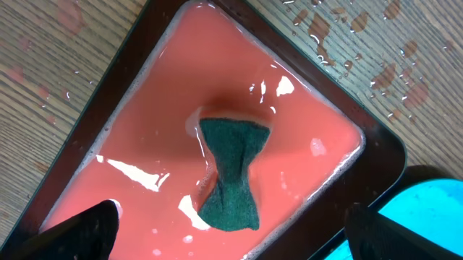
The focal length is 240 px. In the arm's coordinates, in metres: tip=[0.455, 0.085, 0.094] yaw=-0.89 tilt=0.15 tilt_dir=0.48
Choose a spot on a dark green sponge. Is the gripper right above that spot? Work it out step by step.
Dark green sponge: at (235, 138)
Going straight down, the gripper lands at: (228, 149)
Offset right in the image ≈ 0.004 m
Offset up in the image ≈ 0.008 m
Image right, in the arm's axes = (cos(yaw), sin(yaw)) = (cos(-0.89), sin(-0.89)) = (0.629, -0.777)
Image up, in the arm's axes = (-sin(yaw), cos(yaw)) = (0.777, 0.629)
Move = offset right × image right + offset up × image up = 0.004 × (0.629, -0.777) + 0.008 × (0.777, 0.629) = (0.009, 0.002) m
New position = tip + move = (0.455, 0.085) + (0.009, 0.002) = (0.464, 0.087) m
Distance to move = √(0.009² + 0.002²) = 0.009 m
Lined up (within 0.02 m)? 0.009 < 0.02, so yes
